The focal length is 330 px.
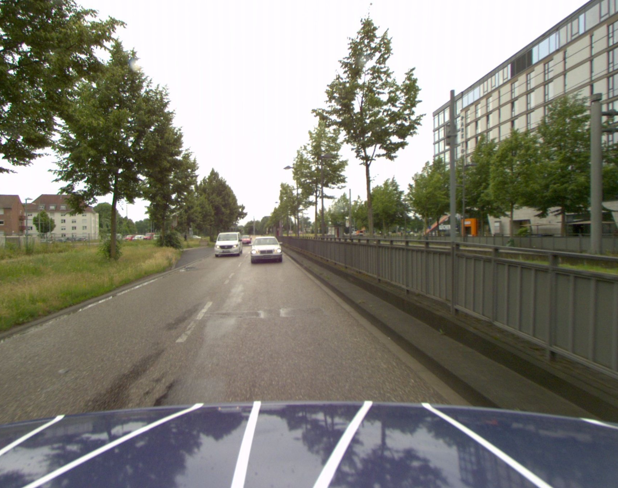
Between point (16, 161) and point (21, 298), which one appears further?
point (16, 161)

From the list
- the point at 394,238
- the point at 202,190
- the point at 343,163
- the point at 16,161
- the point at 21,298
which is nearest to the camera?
the point at 21,298

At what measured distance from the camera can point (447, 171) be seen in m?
52.6

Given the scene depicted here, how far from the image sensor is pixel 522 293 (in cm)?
349

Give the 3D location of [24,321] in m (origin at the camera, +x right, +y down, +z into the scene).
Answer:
(-5.45, 1.50, 5.52)

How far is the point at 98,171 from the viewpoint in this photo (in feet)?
57.6

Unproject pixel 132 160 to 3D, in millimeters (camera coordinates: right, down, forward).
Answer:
(-10299, -4822, 17572)

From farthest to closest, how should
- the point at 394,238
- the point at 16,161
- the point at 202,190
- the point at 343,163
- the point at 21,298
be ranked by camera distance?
the point at 202,190 → the point at 394,238 → the point at 343,163 → the point at 16,161 → the point at 21,298

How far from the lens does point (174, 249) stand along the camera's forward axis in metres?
26.3

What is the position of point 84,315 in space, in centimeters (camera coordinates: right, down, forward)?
(-510, 163, 674)

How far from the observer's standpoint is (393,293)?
7000 mm

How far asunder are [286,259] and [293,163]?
6106mm

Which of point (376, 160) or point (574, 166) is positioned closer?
point (376, 160)

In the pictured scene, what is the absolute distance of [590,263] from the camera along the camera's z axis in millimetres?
13735

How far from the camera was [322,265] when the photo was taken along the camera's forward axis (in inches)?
521

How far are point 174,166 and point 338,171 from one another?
9396 millimetres

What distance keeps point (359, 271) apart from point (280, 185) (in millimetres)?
21468

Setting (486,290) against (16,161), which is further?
(16,161)

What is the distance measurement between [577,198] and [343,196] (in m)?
33.3

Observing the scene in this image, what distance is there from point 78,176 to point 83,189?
78cm

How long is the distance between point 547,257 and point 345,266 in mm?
10677

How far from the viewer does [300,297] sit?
28.4 ft

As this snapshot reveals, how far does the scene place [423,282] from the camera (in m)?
5.36
